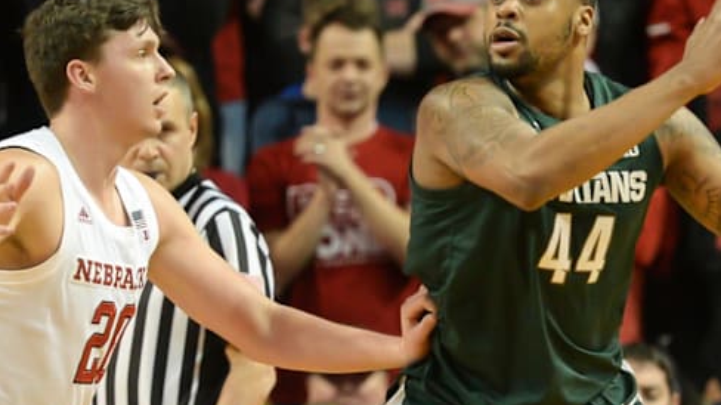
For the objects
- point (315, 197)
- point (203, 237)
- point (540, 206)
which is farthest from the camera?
point (315, 197)

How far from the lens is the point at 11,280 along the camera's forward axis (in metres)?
9.73

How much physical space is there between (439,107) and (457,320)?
1.97ft

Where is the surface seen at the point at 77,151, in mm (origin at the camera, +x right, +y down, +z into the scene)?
(-781, -141, 10334)

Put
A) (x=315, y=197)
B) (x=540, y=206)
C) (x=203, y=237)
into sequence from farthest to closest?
(x=315, y=197)
(x=203, y=237)
(x=540, y=206)

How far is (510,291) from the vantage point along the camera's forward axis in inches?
410

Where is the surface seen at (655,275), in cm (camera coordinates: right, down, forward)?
(152, 38, 1930)

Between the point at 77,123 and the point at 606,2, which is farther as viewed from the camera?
the point at 606,2

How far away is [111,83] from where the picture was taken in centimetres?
1035

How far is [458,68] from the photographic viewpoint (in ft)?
63.6

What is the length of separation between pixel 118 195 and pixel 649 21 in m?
10.3

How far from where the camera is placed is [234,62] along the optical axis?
21.0m

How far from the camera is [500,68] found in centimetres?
1065

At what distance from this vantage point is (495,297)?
10.4 metres

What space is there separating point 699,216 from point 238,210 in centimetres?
200

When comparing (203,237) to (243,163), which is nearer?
(203,237)

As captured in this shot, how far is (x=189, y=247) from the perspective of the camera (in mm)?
11098

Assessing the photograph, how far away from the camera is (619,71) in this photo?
2057 cm

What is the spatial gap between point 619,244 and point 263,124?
9.14 metres

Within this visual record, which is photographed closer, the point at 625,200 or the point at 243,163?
the point at 625,200

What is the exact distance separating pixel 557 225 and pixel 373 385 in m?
7.51

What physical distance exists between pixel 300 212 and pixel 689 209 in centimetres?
711

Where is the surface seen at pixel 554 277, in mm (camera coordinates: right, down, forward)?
(544, 209, 10465)
